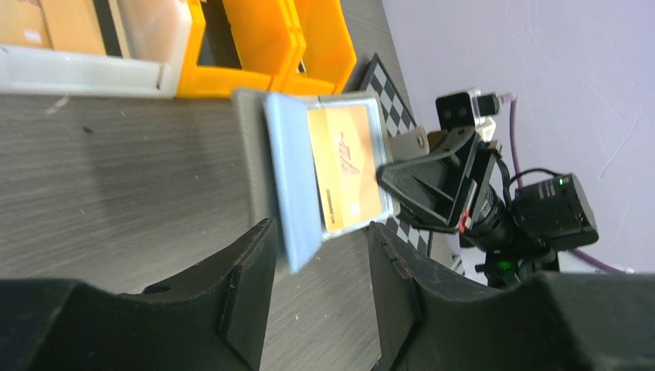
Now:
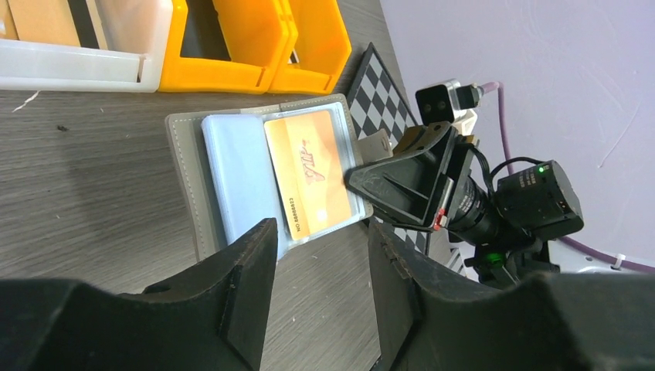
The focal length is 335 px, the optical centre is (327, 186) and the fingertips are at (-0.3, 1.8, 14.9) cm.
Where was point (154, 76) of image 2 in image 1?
[172, 83]
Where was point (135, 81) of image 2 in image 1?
[155, 87]
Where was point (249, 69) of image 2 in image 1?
[259, 78]
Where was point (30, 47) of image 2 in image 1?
[64, 56]
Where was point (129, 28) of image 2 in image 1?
[150, 39]
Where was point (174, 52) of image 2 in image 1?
[191, 61]
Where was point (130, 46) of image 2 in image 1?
[151, 55]
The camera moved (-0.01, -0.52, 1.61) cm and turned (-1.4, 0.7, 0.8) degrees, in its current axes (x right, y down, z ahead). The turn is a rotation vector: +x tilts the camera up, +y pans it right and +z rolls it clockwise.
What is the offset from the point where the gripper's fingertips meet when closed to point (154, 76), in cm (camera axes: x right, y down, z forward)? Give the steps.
Match in image 1: (172, 83)
Lens distortion: small
Corrected for the turn = (172, 83) rotated by (1.4, -0.7, -0.8) degrees = (164, 76)
Parallax in x = 164 - 154 = 10 px
Pixels from centre = 164 - 327 = -163 px
Depth = (focal length * move right - pixels from centre * move ahead) / parallax = (335 * (-0.01) - (-163) * 1.61) / 10 = (-3.35 - (-262.43)) / 10 = 259.08 / 10 = 25.9 cm
Right of the camera: about -13.5 cm
Down from the camera: about -8.6 cm
From the fingertips = (right, down, depth) - fingertips = (-13.5, -8.6, 25.9) - (-0.3, 1.8, 14.9) = (-13.2, -10.4, 11.0) cm
Would the fingertips close on that exact spot? no
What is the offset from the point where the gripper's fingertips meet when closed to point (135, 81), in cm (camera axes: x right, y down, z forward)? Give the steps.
Match in image 1: (155, 87)
Lens distortion: small
Corrected for the turn = (155, 87) rotated by (1.4, -0.7, -0.8) degrees = (147, 80)
Parallax in x = 147 - 135 = 12 px
Pixels from centre = 147 - 327 = -180 px
Depth = (focal length * move right - pixels from centre * move ahead) / parallax = (335 * (-0.01) - (-180) * 1.61) / 12 = (-3.35 - (-289.8)) / 12 = 286.45 / 12 = 23.9 cm
Right of the camera: about -13.9 cm
Down from the camera: about -7.6 cm
From the fingertips = (right, down, depth) - fingertips = (-13.9, -7.6, 23.9) - (-0.3, 1.8, 14.9) = (-13.6, -9.4, 9.0) cm
Would the fingertips close on that exact spot? no
